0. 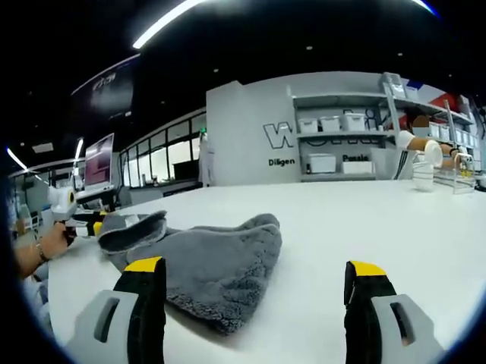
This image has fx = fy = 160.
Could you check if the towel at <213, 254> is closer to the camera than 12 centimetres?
no

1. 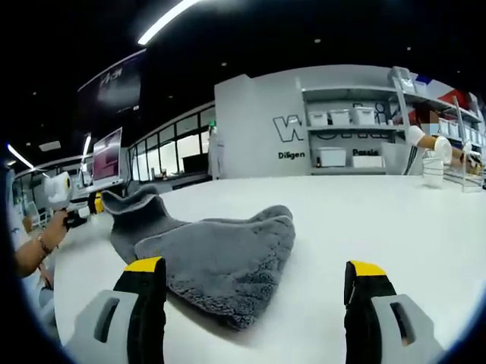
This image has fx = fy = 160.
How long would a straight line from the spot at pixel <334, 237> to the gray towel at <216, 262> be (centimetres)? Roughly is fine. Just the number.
19

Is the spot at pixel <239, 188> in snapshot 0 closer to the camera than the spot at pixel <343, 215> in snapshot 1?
no

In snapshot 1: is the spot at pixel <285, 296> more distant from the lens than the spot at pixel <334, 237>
no

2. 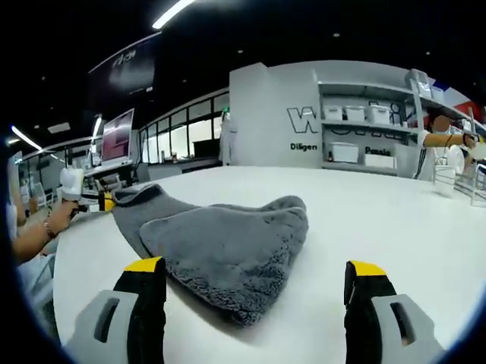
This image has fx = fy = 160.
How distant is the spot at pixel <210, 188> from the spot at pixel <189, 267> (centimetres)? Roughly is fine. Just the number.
44

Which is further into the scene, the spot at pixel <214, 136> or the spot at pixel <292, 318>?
spot at pixel <214, 136>

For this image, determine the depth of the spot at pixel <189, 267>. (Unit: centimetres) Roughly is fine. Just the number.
13

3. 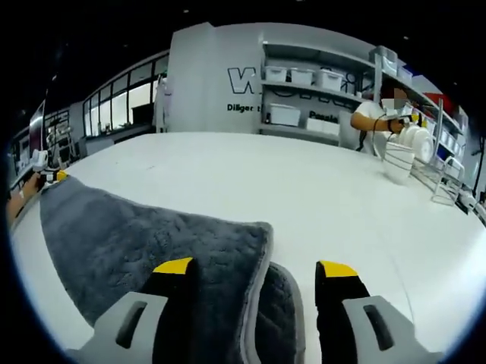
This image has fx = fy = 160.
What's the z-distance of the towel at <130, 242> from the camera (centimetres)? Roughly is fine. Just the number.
14

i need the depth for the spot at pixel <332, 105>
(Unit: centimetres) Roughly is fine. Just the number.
201

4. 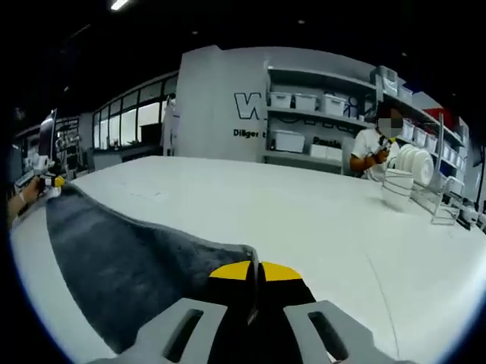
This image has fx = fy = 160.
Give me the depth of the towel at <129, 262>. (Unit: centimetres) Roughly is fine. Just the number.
15

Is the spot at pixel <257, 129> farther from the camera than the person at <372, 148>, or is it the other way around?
spot at pixel <257, 129>

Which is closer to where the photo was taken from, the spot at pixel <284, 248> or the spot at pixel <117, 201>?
spot at pixel <284, 248>

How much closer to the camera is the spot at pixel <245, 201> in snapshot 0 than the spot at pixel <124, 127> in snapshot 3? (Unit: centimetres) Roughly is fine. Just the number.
122

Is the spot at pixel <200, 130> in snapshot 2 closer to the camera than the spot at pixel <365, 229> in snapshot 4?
no

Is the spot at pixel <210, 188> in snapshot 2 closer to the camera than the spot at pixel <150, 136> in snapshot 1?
yes

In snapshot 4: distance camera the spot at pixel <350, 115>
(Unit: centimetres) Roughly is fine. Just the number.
203

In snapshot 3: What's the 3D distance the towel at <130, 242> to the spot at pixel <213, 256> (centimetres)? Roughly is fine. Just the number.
10

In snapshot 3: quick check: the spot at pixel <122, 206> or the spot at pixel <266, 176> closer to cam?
spot at pixel <122, 206>

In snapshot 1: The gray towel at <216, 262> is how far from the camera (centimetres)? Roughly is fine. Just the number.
16

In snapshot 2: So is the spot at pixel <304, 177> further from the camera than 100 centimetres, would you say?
no

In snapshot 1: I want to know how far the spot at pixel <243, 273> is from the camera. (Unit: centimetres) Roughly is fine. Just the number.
14

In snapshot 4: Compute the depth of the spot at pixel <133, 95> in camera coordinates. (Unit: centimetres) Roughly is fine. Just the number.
316

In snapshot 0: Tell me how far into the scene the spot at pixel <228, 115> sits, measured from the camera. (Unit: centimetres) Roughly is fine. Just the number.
282

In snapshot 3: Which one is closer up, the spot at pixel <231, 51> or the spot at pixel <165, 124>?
spot at pixel <231, 51>

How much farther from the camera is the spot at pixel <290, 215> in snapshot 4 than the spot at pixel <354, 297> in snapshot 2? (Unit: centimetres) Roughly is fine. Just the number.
28

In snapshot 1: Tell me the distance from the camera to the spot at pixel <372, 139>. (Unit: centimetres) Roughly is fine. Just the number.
201

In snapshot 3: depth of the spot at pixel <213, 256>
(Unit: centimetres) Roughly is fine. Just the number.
14

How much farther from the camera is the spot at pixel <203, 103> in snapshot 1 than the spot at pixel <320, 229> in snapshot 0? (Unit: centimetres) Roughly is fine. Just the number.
337

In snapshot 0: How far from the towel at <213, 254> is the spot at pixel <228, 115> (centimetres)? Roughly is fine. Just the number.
307

